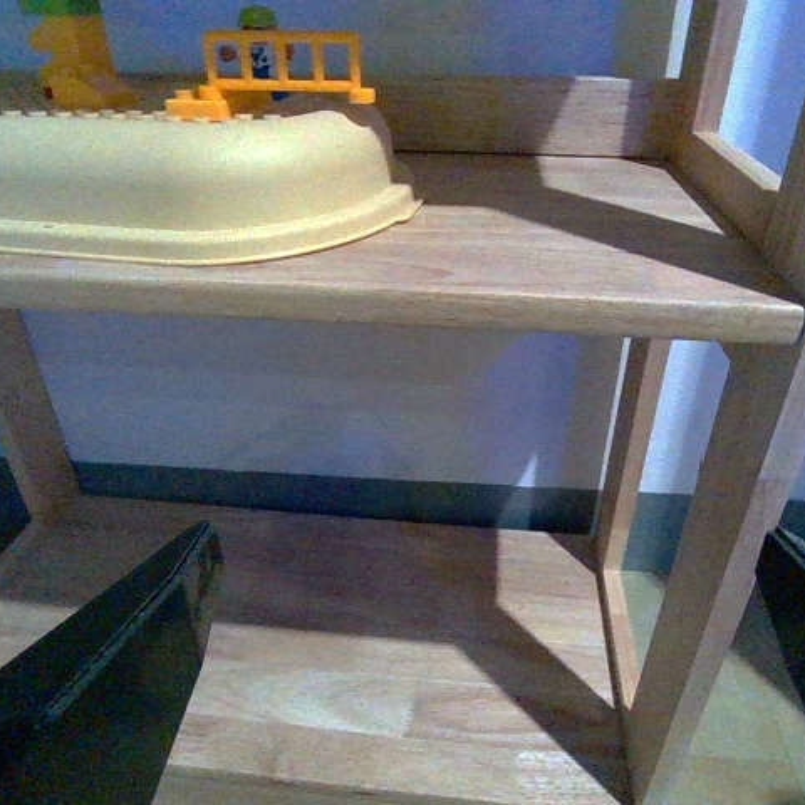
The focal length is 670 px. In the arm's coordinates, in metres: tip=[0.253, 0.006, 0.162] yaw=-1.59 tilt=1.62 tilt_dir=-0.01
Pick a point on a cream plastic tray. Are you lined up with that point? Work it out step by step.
Cream plastic tray: pixel (143, 170)
Where the gripper would land if it went straight down: below the image
Gap right in the image: about -0.131 m
Gap up in the image: about 0.218 m
Image right, in the arm's axes = (cos(yaw), sin(yaw)) = (cos(-1.59), sin(-1.59)) = (-0.019, -1.000)
Image up, in the arm's axes = (-sin(yaw), cos(yaw)) = (1.000, -0.019)
Move = gap right * image right + gap up * image up = -0.131 * (-0.019, -1.000) + 0.218 * (1.000, -0.019) = (0.220, 0.127) m
Goal = tip + move = (0.253, 0.006) + (0.220, 0.127) = (0.473, 0.133) m
Length of the move = sqrt(0.220^2 + 0.127^2) = 0.254 m
Lined up (within 0.02 m)? 0.254 >= 0.02, so no
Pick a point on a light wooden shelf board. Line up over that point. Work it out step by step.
Light wooden shelf board: pixel (562, 270)
Where the gripper would land if it went straight down: below the image
Gap right in the image: about 0.050 m
Gap up in the image: about 0.208 m
Image right, in the arm's axes = (cos(yaw), sin(yaw)) = (cos(-1.59), sin(-1.59)) = (-0.019, -1.000)
Image up, in the arm's axes = (-sin(yaw), cos(yaw)) = (1.000, -0.019)
Move = gap right * image right + gap up * image up = 0.050 * (-0.019, -1.000) + 0.208 * (1.000, -0.019) = (0.207, -0.054) m
Goal = tip + move = (0.253, 0.006) + (0.207, -0.054) = (0.460, -0.048) m
Length of the move = sqrt(0.207^2 + (-0.054)^2) = 0.214 m
Lined up to begin with (within 0.02 m)? 0.214 >= 0.02, so no
